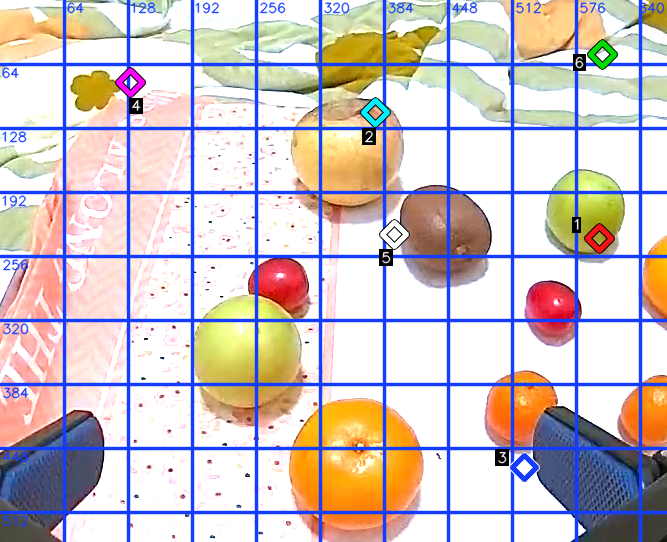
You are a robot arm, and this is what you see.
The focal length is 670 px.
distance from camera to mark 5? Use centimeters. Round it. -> Roughly 42 centimeters from the viewpoint.
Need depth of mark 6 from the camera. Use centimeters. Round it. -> Close to 101 centimeters.
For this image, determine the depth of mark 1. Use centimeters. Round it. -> Estimated at 40 centimeters.
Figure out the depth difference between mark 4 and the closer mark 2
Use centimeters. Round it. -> Something like 43 centimeters.
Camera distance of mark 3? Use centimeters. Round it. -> The camera is 31 centimeters from mark 3.
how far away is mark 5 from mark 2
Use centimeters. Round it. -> Estimated: 8 centimeters.
